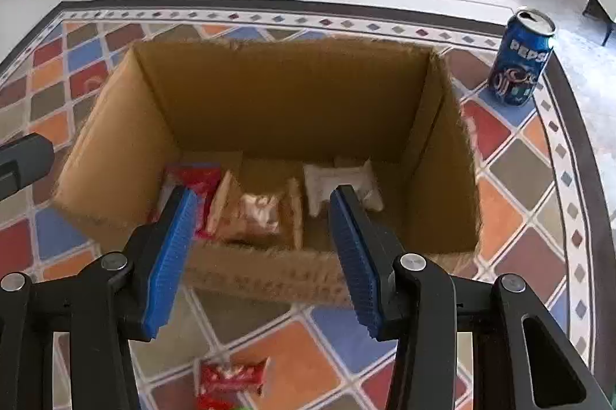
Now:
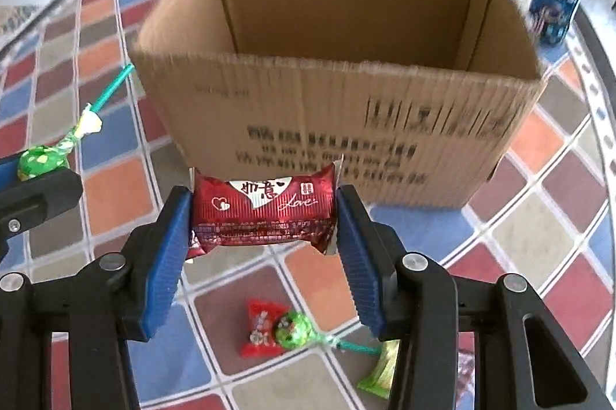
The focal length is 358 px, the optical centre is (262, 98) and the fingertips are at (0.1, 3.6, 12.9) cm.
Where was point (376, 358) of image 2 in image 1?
out of view
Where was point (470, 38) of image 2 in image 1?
[418, 139]
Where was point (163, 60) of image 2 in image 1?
[83, 217]
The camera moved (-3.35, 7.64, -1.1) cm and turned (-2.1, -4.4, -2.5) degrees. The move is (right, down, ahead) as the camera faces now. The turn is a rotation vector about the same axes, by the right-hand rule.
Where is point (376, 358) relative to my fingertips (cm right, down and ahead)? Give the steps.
Match in image 1: out of view, so can't triangulate
Depth ≈ 18.4 cm
Right of the camera ≈ 7.7 cm
Down from the camera ≈ 17.5 cm
Offset = (right, down, depth) − fingertips = (7.7, 17.5, 18.4) − (0.1, 3.6, 12.9) = (7.6, 13.9, 5.5) cm
Would closing now pinch that exact spot? no
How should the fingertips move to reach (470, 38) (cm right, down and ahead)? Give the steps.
Match in image 1: (418, 139)
Lens distortion: too large to triangulate
Depth ≈ 26.2 cm
Right of the camera ≈ 17.6 cm
Down from the camera ≈ -5.1 cm
Offset = (right, down, depth) − fingertips = (17.6, -5.1, 26.2) − (0.1, 3.6, 12.9) = (17.5, -8.7, 13.3) cm
Would closing now pinch that exact spot? no
